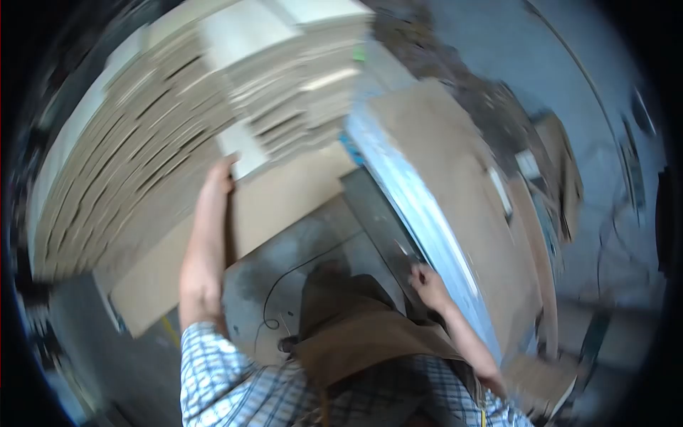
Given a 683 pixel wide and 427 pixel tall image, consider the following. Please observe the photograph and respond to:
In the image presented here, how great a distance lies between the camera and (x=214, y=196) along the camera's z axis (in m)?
0.39

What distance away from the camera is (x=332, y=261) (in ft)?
4.82

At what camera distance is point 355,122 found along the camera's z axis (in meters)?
0.63

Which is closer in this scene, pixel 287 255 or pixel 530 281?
pixel 530 281

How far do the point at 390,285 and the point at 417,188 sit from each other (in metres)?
0.98

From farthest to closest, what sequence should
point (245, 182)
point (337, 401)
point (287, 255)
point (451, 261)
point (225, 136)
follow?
point (287, 255) → point (451, 261) → point (245, 182) → point (225, 136) → point (337, 401)

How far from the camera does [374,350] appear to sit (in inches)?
8.31

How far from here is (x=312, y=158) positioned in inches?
23.73

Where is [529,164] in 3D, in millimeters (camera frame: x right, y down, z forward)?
(825, -247, 660)

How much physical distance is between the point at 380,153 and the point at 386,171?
59 millimetres

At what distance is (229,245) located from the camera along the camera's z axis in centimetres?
55.5

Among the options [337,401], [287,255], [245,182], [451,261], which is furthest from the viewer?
[287,255]

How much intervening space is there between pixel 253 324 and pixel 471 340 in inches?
55.56

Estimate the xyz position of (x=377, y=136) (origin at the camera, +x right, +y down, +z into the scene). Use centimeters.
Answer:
(11.4, -25.9, 62.8)

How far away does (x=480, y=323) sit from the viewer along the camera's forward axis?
63.9cm

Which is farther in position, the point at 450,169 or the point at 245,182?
the point at 450,169

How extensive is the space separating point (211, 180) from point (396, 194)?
50.0cm

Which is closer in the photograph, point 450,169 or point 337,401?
point 337,401

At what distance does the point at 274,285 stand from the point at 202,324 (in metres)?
1.21

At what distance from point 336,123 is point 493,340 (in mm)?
988

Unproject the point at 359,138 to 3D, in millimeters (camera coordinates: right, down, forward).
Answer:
(59, -256, 635)

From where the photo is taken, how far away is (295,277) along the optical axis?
1.41 meters

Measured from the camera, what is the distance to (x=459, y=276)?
0.64 m
